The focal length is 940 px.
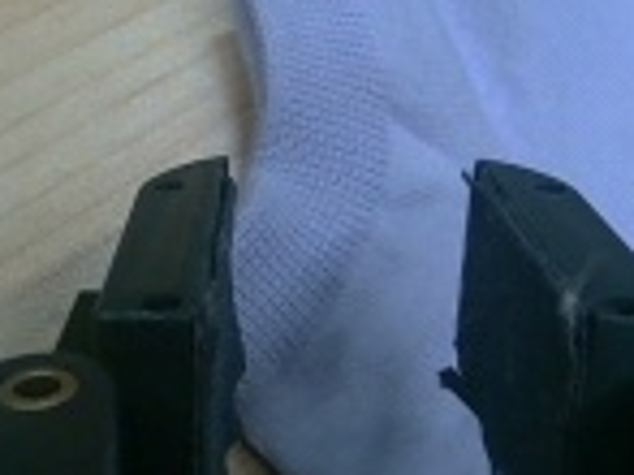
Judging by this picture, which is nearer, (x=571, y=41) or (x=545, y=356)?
(x=545, y=356)

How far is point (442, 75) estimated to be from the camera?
13.9 cm

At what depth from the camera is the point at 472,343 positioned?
96 millimetres

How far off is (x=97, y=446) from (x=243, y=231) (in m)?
0.05

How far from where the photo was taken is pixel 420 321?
110mm

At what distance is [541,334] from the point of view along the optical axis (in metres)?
0.08

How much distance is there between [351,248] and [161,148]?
0.118 ft

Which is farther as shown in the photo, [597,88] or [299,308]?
[597,88]

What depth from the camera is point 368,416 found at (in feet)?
0.35

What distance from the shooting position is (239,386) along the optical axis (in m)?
0.10

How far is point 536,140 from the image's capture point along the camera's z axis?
140 mm

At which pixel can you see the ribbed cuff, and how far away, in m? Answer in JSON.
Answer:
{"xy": [321, 148], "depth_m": 0.117}

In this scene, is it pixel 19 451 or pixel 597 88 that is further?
pixel 597 88

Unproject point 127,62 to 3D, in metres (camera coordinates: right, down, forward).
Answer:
(-0.028, -0.026, 0.137)

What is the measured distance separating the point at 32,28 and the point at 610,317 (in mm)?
99

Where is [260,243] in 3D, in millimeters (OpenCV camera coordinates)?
(-7, 1, 108)

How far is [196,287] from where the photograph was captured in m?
0.07
